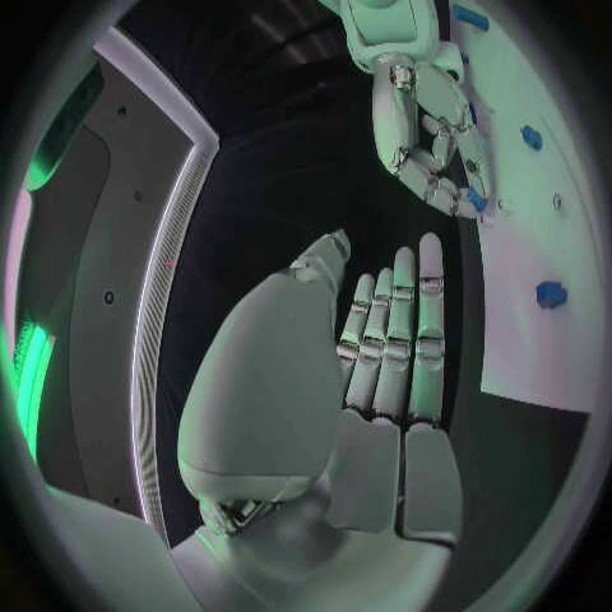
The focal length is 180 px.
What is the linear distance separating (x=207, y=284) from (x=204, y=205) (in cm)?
63.2

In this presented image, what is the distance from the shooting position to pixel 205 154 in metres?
1.288

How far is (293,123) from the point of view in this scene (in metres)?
0.915

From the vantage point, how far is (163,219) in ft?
3.419

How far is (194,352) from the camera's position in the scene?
808mm

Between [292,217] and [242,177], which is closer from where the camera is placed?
[292,217]

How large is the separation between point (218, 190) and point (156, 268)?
675 millimetres

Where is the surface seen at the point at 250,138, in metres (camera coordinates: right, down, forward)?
(-0.471, -1.090, 1.100)

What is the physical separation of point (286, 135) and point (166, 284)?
120.3cm

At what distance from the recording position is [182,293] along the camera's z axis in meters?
0.968

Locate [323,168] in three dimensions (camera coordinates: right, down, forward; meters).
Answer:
(0.068, -0.517, 0.713)

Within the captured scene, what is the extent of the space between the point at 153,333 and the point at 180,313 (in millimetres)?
320

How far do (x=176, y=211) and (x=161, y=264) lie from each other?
0.394 m

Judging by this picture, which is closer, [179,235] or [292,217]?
[292,217]

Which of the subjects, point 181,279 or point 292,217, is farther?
point 181,279

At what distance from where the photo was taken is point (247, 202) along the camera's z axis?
879 mm

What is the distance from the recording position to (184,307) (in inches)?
36.54

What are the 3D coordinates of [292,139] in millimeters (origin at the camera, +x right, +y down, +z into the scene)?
(-99, -816, 867)

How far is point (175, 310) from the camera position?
97.5 centimetres

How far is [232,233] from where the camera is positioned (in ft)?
2.844

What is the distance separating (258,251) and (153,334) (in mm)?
985
